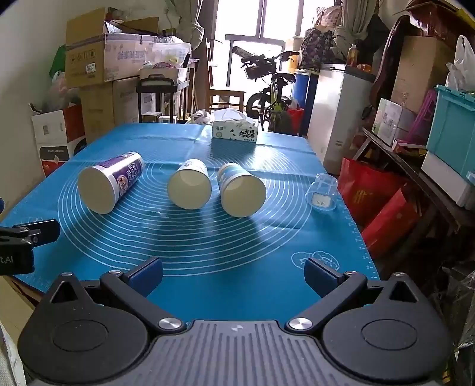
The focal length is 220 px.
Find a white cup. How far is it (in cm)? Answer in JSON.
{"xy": [188, 188], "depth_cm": 33.6}
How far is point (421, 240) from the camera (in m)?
0.593
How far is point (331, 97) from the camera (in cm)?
141.3
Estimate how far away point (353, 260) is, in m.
0.291
